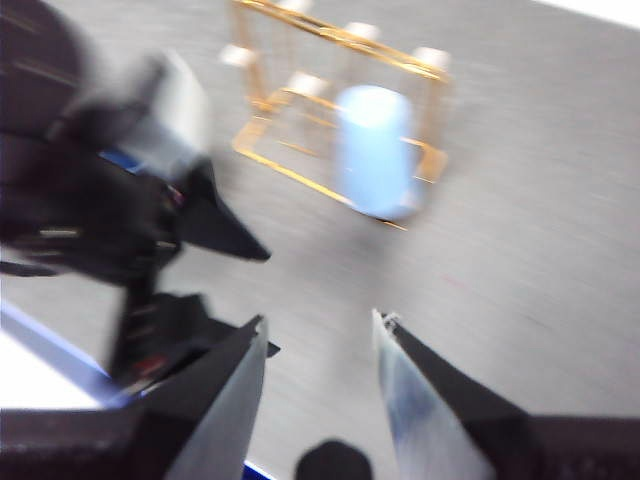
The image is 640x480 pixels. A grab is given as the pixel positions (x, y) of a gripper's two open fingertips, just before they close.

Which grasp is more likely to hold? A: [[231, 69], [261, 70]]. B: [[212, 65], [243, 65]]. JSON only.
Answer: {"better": "A", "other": "finger_hits_object"}

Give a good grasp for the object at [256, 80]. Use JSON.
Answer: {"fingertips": [[230, 92], [247, 41]]}

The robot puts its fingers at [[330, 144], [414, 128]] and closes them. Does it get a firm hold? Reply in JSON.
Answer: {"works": true}

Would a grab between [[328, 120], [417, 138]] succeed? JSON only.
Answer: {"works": true}

